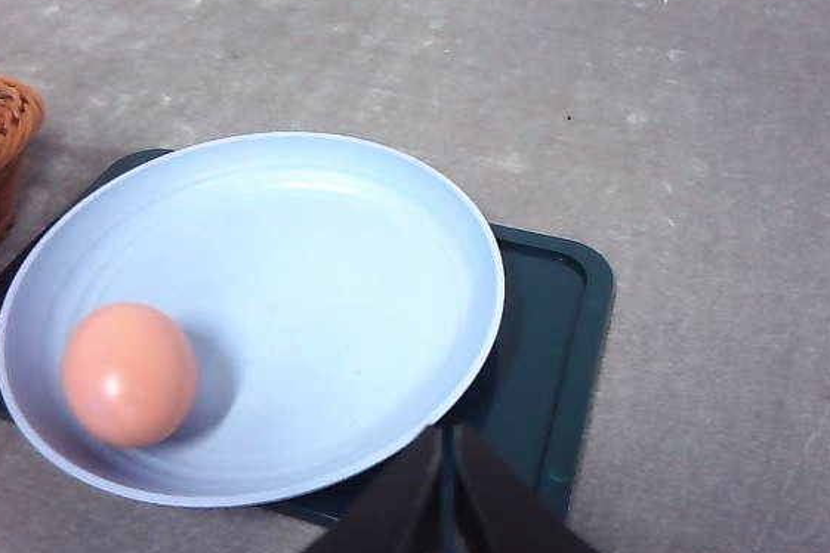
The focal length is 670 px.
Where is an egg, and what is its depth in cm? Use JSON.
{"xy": [130, 370], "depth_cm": 23.1}
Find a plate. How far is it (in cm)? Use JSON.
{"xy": [329, 274], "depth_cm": 30.8}
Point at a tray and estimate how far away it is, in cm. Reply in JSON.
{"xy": [525, 402], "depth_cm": 26.8}
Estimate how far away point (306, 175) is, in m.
0.34
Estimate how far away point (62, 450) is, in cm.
22.6
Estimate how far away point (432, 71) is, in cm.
43.5
